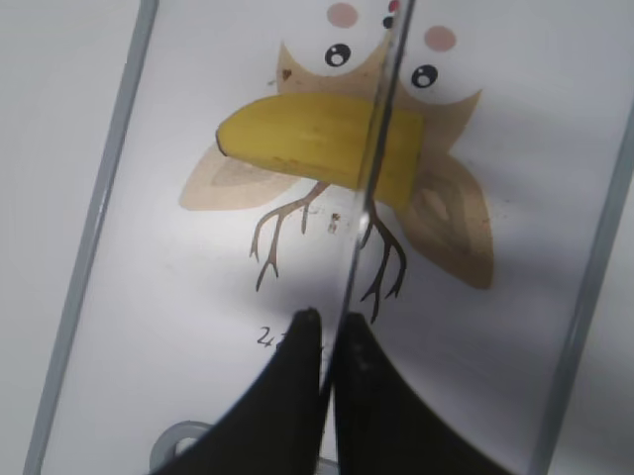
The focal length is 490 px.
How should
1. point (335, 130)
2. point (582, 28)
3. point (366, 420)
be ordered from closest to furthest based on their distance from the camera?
point (366, 420), point (335, 130), point (582, 28)

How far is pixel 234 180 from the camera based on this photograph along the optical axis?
214 millimetres

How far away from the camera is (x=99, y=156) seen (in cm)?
22.0

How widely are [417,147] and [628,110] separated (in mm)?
97

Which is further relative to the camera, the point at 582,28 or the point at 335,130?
the point at 582,28

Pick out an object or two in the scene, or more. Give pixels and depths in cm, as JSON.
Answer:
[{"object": "banana", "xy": [308, 139], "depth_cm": 18.4}]

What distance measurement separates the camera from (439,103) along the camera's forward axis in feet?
0.68

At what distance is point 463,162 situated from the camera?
20.8 centimetres

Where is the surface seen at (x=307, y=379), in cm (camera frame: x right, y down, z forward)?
(-0.2, 2.9, 8.8)

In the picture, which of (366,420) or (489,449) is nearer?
(366,420)

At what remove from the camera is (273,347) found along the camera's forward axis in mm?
216

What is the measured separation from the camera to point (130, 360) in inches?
8.67

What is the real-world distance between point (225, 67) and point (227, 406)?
150 mm

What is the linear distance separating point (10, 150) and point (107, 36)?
0.225ft

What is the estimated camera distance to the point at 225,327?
8.53 inches

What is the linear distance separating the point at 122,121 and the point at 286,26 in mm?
83

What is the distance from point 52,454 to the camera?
0.22 m

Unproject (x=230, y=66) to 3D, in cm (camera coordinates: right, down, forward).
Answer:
(-3.8, -6.7, 21.3)
